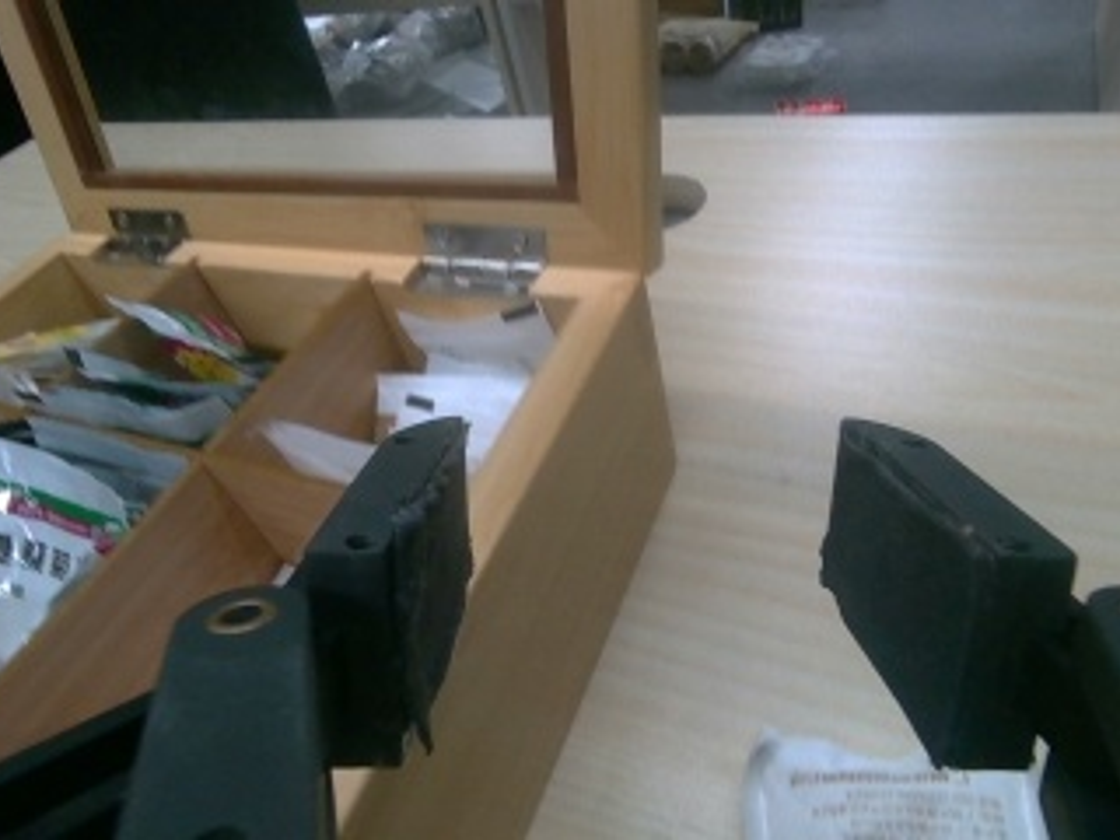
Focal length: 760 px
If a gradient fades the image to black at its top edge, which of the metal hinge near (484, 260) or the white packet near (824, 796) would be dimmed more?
the metal hinge
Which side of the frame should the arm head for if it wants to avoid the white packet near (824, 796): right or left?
left
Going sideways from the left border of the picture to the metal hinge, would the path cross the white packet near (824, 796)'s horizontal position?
no
